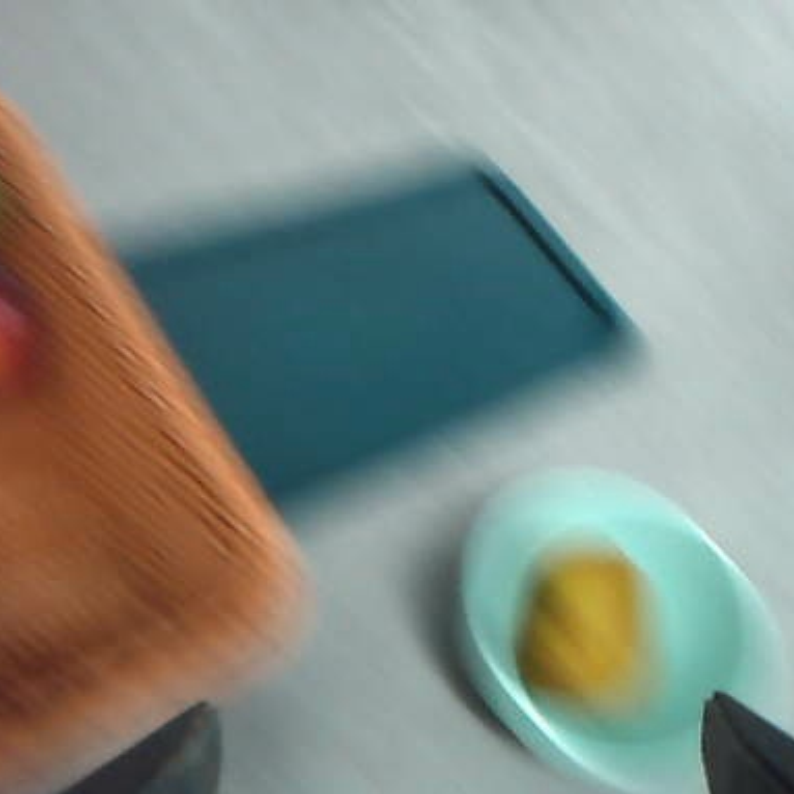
How far forward of the tool tip is the bowl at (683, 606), along the tool axis in centimetres? Return JSON. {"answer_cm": 25.8}
Would a 50 cm advance of the TCP along its approach vector fall short of the plate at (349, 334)? Return JSON. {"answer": false}
Relative to the hand, does the plate fall on the left or right? Return JSON. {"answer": "left"}
What lateral offset do the fingertips have to make up to be aligned with the bowl in centimetres? Return JSON. Count right as positive. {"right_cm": 9.2}
